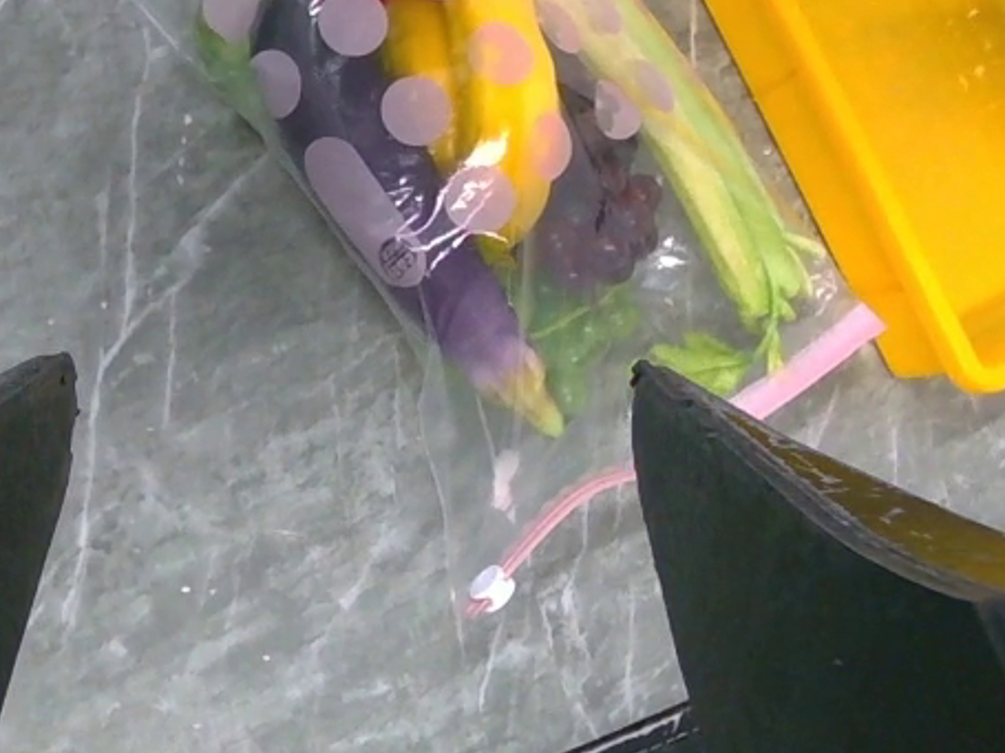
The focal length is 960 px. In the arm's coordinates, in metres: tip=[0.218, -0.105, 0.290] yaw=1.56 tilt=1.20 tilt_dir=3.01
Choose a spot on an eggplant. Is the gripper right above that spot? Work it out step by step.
Eggplant: pixel (369, 173)
Going straight down, the gripper lands at: (186, 488)
Error right in the image ≈ 0.049 m
Error up in the image ≈ 0.109 m
Image right, in the arm's axes = (cos(yaw), sin(yaw)) = (cos(1.56), sin(1.56)) = (0.011, 1.000)
Image up, in the arm's axes = (-sin(yaw), cos(yaw)) = (-1.000, 0.011)
Move = error right × image right + error up × image up = 0.049 × (0.011, 1.000) + 0.109 × (-1.000, 0.011) = (-0.108, 0.050) m
Target = tip + move = (0.218, -0.105) + (-0.108, 0.050) = (0.110, -0.055) m
Length of the move = √((-0.108)² + 0.050²) = 0.119 m
Lined up (within 0.02 m)? 0.119 ≥ 0.02, so no
